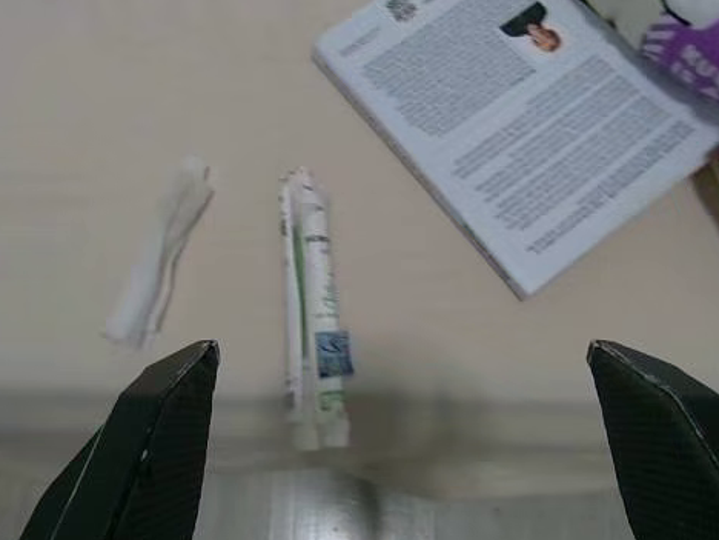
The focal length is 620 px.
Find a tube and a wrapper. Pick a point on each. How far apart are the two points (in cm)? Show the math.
Tube: pixel (311, 317), depth ~ 33.4 cm
Wrapper: pixel (160, 254), depth ~ 35.6 cm
Offset across the image ~ 9.4 cm
Depth offset = 35.6 - 33.4 = 2.2 cm
Total distance = sqrt(offset across the image**2 + depth offset**2) = sqrt(9.4**2 + 2.2**2) = 9.7 cm
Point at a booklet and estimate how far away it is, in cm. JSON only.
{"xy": [521, 103], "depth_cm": 36.4}
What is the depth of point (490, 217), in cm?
34.4
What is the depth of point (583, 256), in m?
0.34
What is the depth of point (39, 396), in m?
0.36
